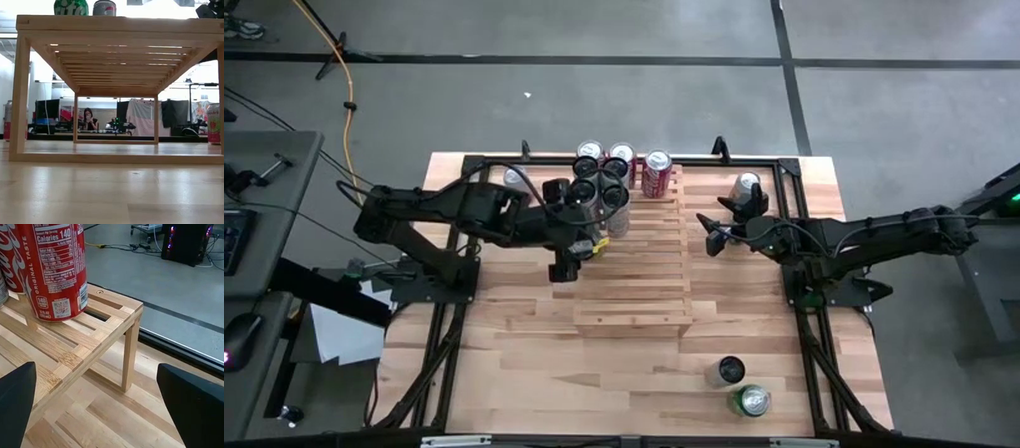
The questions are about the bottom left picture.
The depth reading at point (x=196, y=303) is 2.1 m.
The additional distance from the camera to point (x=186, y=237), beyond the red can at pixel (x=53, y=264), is 2.4 m.
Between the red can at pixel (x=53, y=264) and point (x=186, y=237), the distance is 2.7 m.
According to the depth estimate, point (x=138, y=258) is 2.9 m from the camera.
